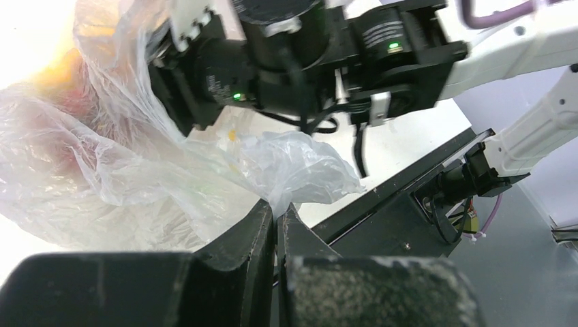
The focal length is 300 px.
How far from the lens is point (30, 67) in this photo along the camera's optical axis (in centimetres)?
36.7

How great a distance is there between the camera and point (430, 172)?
610 mm

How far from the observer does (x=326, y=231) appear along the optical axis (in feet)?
1.491

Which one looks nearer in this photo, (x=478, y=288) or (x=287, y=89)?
(x=287, y=89)

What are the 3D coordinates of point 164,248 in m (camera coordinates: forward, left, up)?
(0.341, 0.143, -0.095)

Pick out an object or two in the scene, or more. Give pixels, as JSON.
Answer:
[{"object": "film", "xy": [136, 170]}]

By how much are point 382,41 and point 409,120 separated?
19.34 inches

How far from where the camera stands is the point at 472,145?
2.345 ft

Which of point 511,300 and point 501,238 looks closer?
point 511,300

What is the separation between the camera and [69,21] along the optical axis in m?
0.395

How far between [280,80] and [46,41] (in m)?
0.382

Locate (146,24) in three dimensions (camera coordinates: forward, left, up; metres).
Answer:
(0.210, 0.101, 0.102)

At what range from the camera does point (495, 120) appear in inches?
29.51

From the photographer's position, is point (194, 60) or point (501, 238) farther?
point (501, 238)

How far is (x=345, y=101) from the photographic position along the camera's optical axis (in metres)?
0.219

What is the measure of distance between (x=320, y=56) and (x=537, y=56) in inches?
6.34

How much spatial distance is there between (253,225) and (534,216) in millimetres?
854

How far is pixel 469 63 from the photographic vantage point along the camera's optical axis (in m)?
0.202
